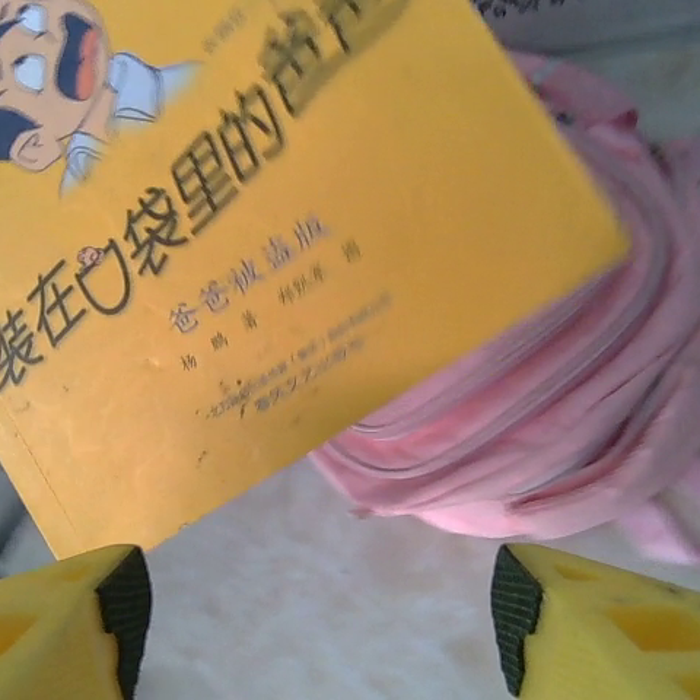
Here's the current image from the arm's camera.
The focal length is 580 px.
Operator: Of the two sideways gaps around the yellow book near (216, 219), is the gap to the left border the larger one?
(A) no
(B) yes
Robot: (A)
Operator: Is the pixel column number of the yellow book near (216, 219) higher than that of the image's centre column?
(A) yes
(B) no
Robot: (B)
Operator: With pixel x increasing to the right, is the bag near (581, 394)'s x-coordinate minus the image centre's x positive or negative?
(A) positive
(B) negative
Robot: (A)
